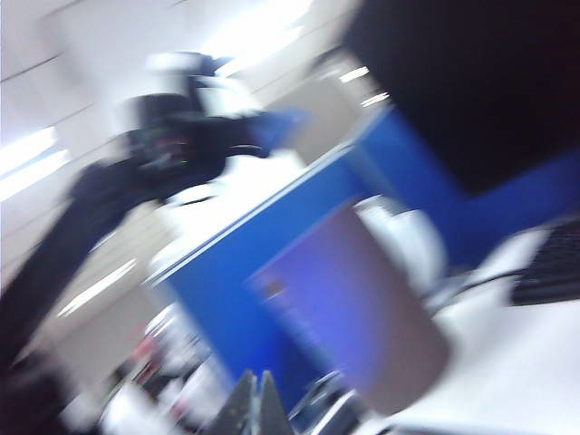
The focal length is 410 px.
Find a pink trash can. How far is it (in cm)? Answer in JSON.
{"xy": [353, 309], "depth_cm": 52.2}
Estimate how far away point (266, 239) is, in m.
0.95
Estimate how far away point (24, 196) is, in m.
2.92
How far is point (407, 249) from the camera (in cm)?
78.8
